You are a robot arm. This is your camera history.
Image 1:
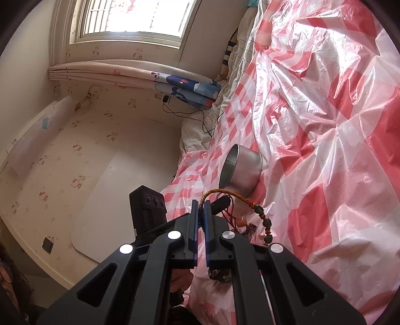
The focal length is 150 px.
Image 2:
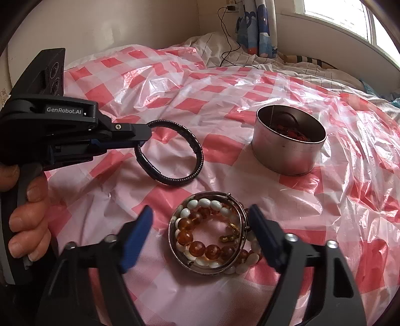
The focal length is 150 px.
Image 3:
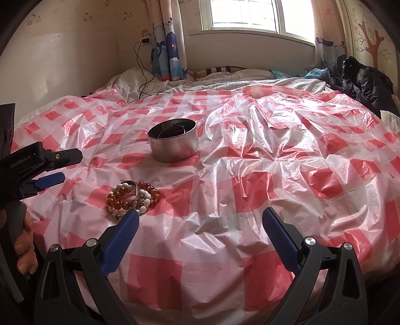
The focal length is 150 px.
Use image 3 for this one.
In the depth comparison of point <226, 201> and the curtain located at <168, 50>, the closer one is point <226, 201>.
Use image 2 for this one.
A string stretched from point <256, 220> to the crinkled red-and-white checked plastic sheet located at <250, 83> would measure 474 mm.
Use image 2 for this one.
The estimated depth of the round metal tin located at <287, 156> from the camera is 148 mm.
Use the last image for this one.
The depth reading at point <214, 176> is 207 mm.
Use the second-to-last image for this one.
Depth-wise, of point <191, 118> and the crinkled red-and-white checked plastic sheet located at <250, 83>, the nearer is point <191, 118>.
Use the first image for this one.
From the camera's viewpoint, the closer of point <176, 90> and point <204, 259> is point <204, 259>.
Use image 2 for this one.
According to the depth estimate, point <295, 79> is 463 mm from the camera.
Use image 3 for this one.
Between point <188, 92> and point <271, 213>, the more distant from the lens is point <188, 92>.
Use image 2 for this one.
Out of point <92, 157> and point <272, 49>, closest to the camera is point <92, 157>.
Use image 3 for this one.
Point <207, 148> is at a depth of 274 mm.
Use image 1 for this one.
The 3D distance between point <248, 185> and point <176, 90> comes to 937 mm.
